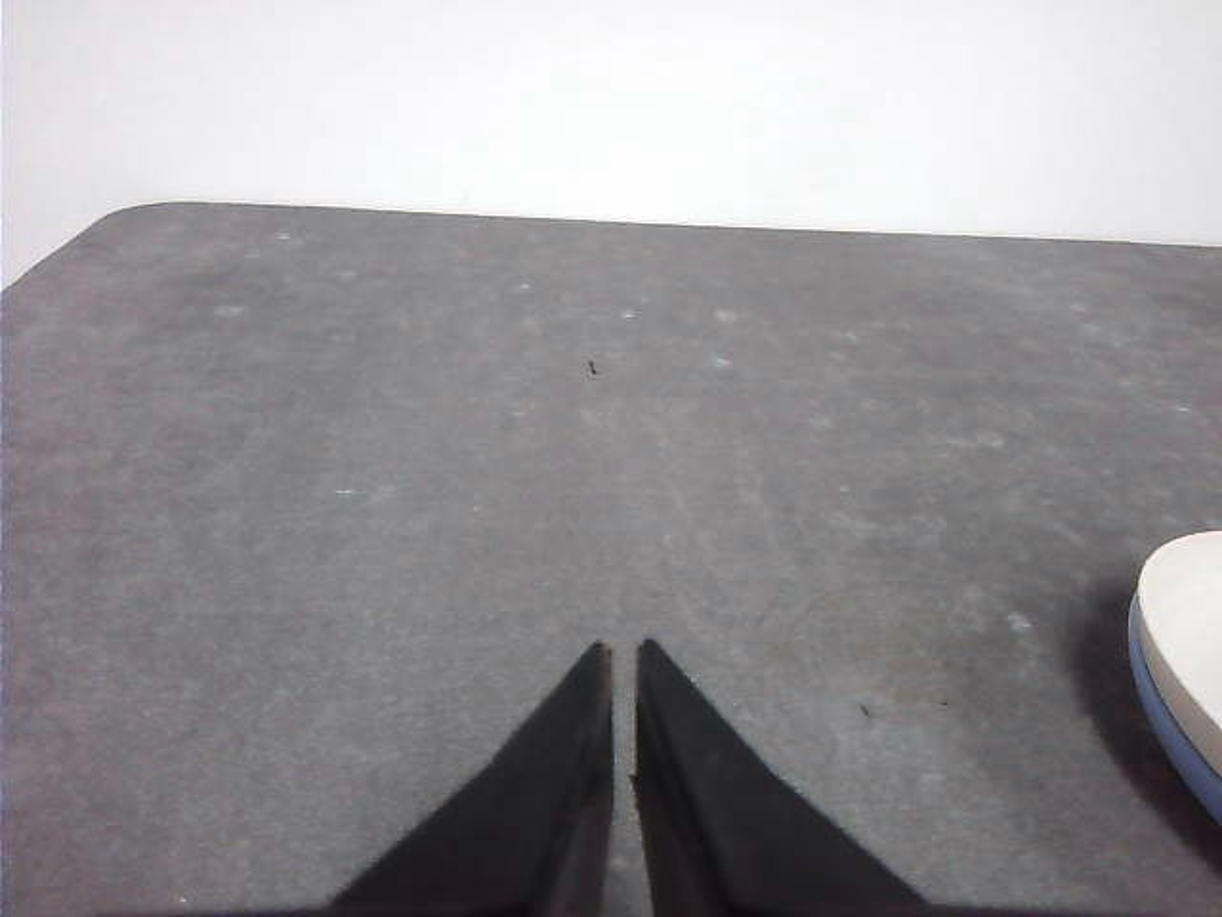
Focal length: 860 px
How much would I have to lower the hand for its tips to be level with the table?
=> 123 millimeters.
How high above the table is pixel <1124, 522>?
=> 0 millimeters.
